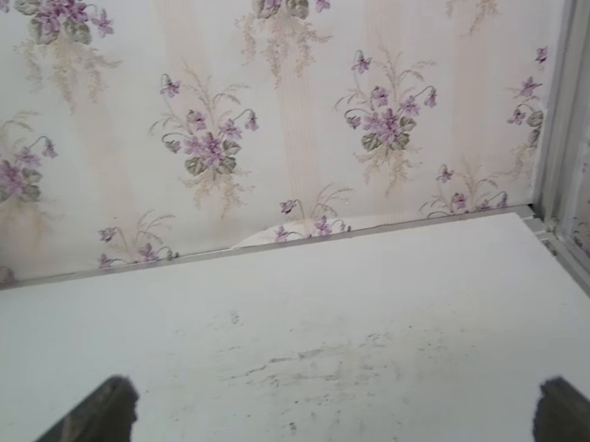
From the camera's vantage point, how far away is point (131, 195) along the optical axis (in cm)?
53.6

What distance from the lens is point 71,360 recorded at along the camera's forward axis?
439 mm

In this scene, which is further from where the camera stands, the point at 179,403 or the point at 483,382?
the point at 179,403

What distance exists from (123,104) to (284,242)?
0.254 m

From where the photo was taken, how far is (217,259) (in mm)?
530

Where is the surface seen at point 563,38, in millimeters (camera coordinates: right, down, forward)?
(326, -206, 454)

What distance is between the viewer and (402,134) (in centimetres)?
52.1

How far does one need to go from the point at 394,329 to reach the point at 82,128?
0.407 m

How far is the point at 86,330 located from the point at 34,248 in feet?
0.543

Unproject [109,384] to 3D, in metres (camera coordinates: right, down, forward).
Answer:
(-0.042, 0.034, 0.103)

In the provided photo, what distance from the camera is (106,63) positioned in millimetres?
460

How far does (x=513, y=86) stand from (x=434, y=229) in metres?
0.200

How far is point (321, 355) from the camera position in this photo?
1.302ft

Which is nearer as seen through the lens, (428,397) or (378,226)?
(428,397)

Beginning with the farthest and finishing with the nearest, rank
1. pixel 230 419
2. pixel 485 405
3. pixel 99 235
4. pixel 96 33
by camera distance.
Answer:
pixel 99 235
pixel 96 33
pixel 230 419
pixel 485 405

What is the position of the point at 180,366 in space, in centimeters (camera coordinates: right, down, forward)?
(-10.4, 12.3, 41.4)

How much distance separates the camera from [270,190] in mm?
545

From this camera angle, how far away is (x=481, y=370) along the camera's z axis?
361 mm

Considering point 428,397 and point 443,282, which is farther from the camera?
point 443,282

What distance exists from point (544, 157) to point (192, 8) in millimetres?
478

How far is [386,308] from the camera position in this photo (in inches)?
16.93

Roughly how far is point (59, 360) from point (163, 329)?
0.098m

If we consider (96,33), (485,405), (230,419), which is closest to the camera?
(485,405)
